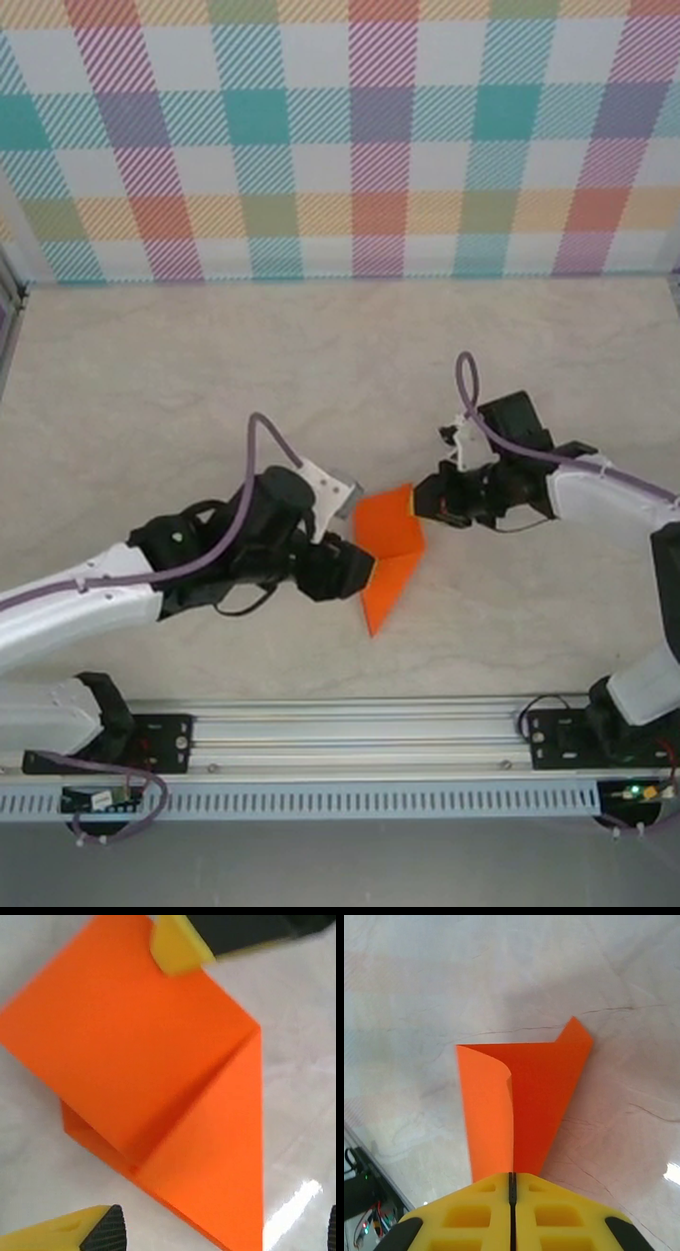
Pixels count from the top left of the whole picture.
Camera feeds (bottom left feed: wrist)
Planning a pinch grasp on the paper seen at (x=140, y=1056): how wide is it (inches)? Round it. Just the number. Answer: 6
